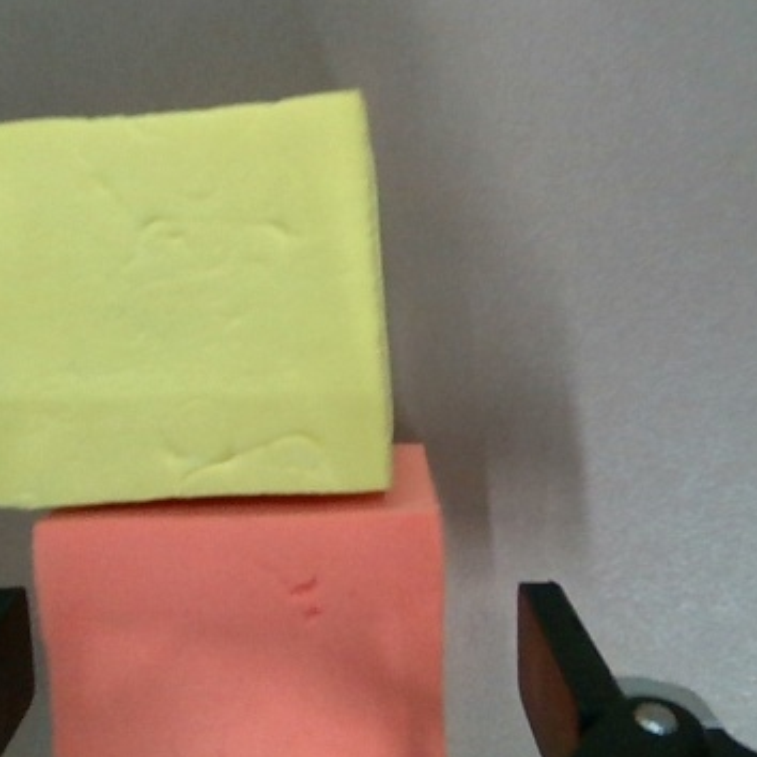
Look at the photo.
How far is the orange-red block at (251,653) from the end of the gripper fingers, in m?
0.039 m.
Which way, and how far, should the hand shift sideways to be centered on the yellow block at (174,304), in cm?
1.3 cm left.
